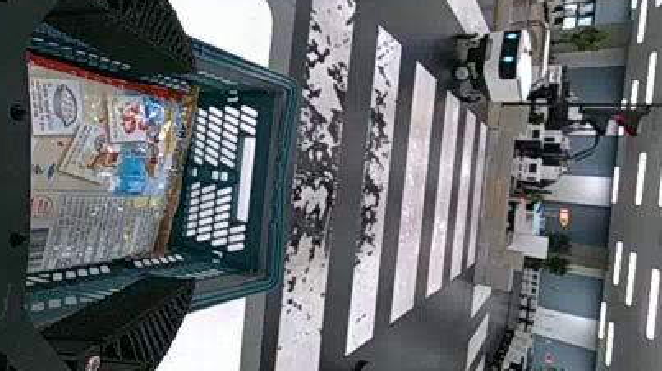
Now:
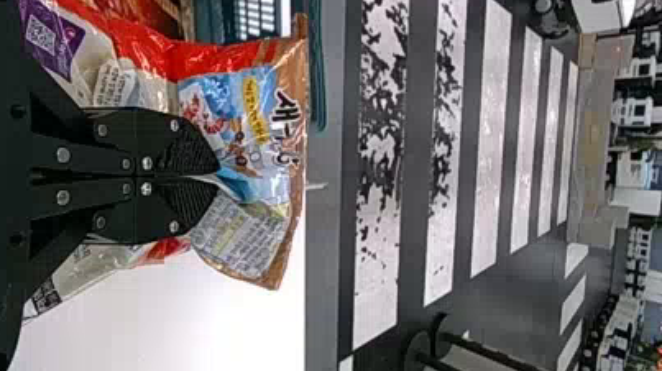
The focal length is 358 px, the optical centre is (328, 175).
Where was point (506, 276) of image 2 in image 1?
[422, 320]
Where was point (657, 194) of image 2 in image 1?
[544, 240]
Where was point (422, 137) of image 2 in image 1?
[353, 188]
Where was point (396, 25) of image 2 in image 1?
[336, 82]
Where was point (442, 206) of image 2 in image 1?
[368, 254]
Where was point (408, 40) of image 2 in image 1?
[346, 96]
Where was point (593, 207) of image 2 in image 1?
[496, 252]
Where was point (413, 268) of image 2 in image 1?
[337, 317]
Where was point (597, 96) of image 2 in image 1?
[501, 153]
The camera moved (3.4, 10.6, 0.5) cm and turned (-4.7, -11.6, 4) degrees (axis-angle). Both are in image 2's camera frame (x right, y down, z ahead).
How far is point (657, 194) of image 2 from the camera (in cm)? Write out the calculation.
In image 1: (544, 240)
Lens distortion: small
Without the rotation = (544, 240) rotated by (4.7, 11.6, -4) degrees = (659, 198)
Disparity in y = 198 − 194 = 4 px, too small to triangulate
Depth ≈ 800.2 cm
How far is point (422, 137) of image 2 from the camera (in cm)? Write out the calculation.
In image 1: (353, 188)
Lens distortion: small
Without the rotation = (353, 188) rotated by (4.7, 11.6, -4) degrees = (428, 154)
Disparity in y = 154 − 137 = 17 px
Pixels from centre = 154 − 175 = -21 px
Depth = (focal length × move down − pixels from centre × move ahead) ÷ disparity = (358 × 10.6 − (-21) × 0.5) ÷ 17 = (3794.8 − (-10.5)) ÷ 17 = 3805.3 ÷ 17 = 223.8 cm
